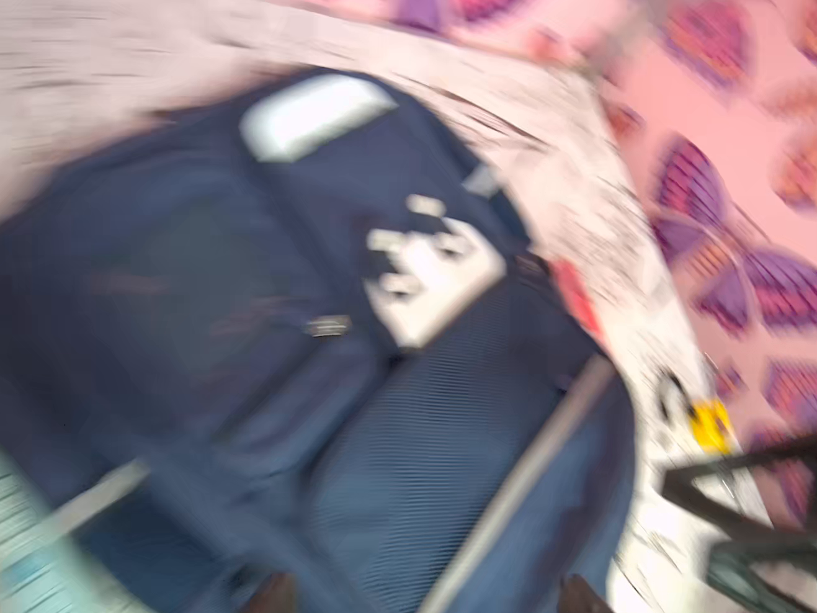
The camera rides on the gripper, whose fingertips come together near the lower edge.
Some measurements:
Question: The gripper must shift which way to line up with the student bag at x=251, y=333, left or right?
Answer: left

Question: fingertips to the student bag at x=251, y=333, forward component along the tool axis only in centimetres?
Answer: 16.4

